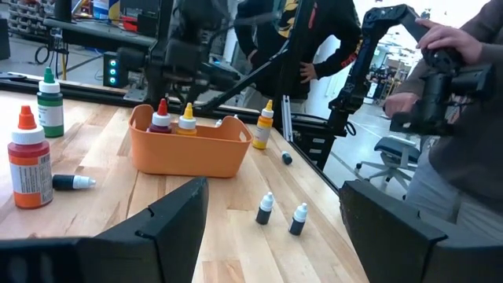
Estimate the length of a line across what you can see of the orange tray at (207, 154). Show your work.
True size ≈ 18.7 cm
Edges: (131, 136), (245, 153)
Size in the image = √((245 − 131)² + (153 − 136)²) = 115 px
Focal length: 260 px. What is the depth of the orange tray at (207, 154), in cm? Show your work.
Distance from the camera = focal length × true size / size in the image = 260 × 18.7 / 115 = 42.3 cm
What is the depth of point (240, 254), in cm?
33.2
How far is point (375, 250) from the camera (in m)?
0.081
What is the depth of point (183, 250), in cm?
7.6
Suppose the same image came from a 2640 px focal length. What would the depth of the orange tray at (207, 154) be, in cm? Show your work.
Distance from the camera = focal length × true size / size in the image = 2640 × 18.7 / 115 = 429.3 cm
